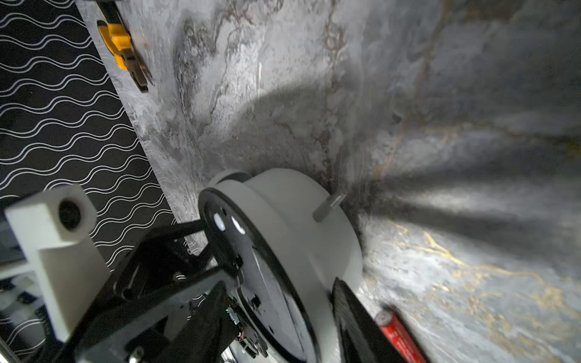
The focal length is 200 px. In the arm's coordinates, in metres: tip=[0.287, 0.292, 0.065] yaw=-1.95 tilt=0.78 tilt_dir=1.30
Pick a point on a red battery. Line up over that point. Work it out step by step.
Red battery: pixel (388, 322)
Where the gripper would land: (283, 293)
Offset right in the picture ≈ 0.040 m
Offset up in the picture ≈ -0.040 m
Picture right, in the arm's axes = (cos(yaw), sin(yaw)) = (cos(-1.95), sin(-1.95)) = (-0.370, -0.929)
Picture up, in the arm's axes = (-sin(yaw), cos(yaw)) = (0.929, -0.370)
Move = offset right × picture right + offset up × picture up = 0.040 × (-0.370, -0.929) + (-0.040) × (0.929, -0.370) = (-0.052, -0.022) m
New position = tip + move = (0.287, 0.292) + (-0.052, -0.022) = (0.235, 0.270) m
Length of the move = √((-0.052)² + (-0.022)²) = 0.056 m
Already lined up (within 0.02 m)? 0.056 ≥ 0.02, so no
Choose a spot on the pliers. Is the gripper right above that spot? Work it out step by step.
Pliers: pixel (113, 33)
Where the gripper would land: (283, 293)
Offset right in the picture ≈ -0.344 m
Offset up in the picture ≈ 0.106 m
Picture right, in the arm's axes = (cos(yaw), sin(yaw)) = (cos(-1.95), sin(-1.95)) = (-0.370, -0.929)
Picture up, in the arm's axes = (-sin(yaw), cos(yaw)) = (0.929, -0.370)
Move = offset right × picture right + offset up × picture up = -0.344 × (-0.370, -0.929) + 0.106 × (0.929, -0.370) = (0.226, 0.280) m
New position = tip + move = (0.287, 0.292) + (0.226, 0.280) = (0.513, 0.572) m
Length of the move = √(0.226² + 0.280²) = 0.360 m
Lined up (within 0.02 m)? 0.360 ≥ 0.02, so no
